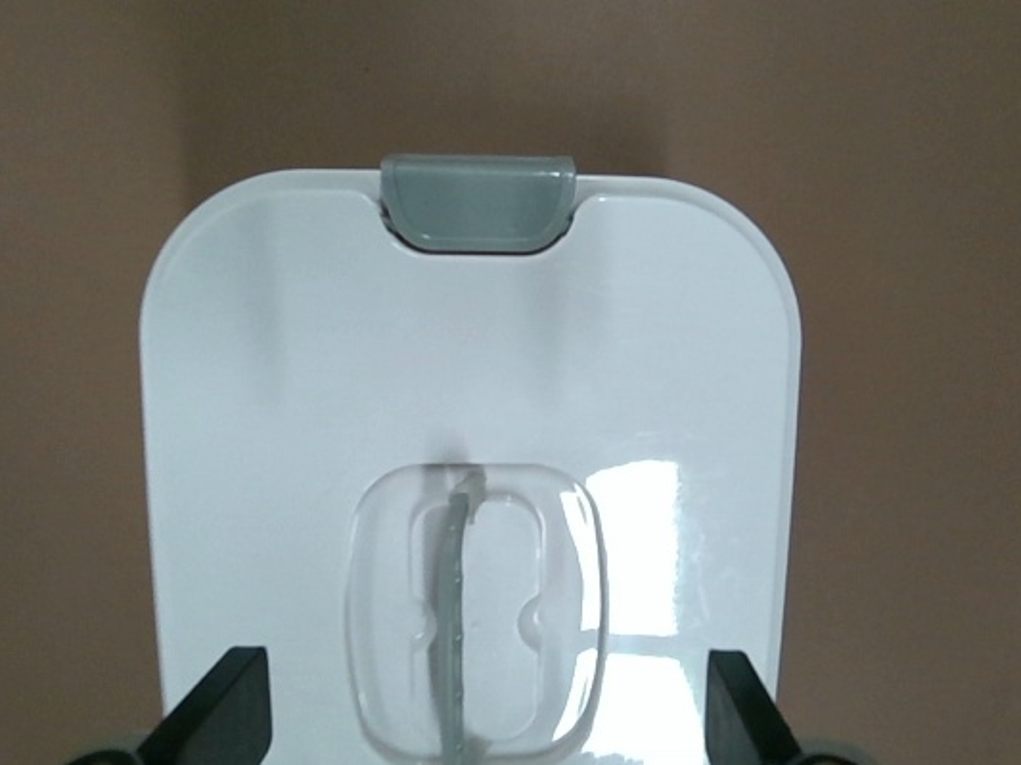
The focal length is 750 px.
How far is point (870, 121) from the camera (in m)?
0.406
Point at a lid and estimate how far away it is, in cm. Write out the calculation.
Location: (476, 478)
Opposite edges: (150, 510), (788, 510)
Size in the image = 788 - 150 = 638 px
Real size ≈ 23.0 cm
Depth = focal length * real size / size in the image = 750 * 23.0 / 638 = 27.0 cm
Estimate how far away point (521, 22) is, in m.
0.386
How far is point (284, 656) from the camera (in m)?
0.273
